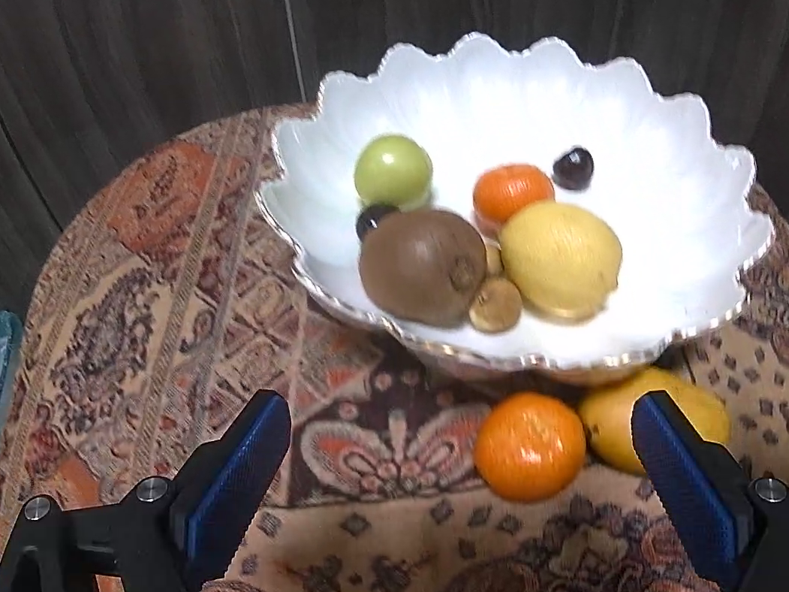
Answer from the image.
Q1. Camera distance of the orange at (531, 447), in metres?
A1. It's about 0.17 m away.

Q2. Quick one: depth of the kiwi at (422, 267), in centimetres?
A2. 20 cm from the camera.

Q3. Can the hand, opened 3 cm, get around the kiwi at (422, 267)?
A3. No

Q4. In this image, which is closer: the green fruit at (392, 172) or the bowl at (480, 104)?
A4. I'd say the green fruit.

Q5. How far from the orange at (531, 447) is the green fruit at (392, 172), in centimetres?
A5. It's about 17 cm.

